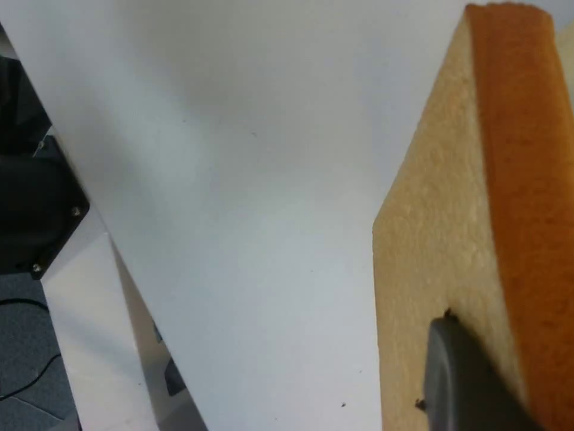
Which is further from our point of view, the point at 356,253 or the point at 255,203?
the point at 255,203

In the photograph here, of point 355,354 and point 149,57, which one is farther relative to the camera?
point 149,57

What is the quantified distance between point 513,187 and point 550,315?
0.022 metres

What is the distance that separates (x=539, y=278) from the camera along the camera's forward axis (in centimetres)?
8.8

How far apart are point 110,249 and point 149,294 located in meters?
0.058

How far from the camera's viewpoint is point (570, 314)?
0.085 metres

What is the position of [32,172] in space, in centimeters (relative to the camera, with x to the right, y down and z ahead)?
(-19.2, -3.3, 40.4)

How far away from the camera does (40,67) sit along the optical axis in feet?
1.566

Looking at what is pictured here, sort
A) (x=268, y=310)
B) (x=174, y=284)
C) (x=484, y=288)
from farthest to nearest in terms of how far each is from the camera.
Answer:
1. (x=174, y=284)
2. (x=268, y=310)
3. (x=484, y=288)

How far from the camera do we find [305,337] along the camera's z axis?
31.4 centimetres

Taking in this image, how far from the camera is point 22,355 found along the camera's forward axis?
1.697m

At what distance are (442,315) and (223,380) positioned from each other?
0.816ft

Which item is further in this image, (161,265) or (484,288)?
(161,265)

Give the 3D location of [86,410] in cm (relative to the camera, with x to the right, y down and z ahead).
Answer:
(-16.9, 16.4, 45.2)

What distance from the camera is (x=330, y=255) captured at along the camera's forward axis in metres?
0.306

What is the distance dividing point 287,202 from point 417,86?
98 mm

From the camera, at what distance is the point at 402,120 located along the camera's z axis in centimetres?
28.5

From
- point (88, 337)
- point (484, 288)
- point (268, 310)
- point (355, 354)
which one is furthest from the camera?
point (88, 337)

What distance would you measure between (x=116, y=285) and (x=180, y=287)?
0.249 feet

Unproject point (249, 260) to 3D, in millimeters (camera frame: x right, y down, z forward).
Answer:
(-24, 29, 340)

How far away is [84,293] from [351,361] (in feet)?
0.829

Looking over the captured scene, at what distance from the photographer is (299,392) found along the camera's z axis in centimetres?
31.4

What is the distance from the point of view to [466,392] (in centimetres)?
8.3
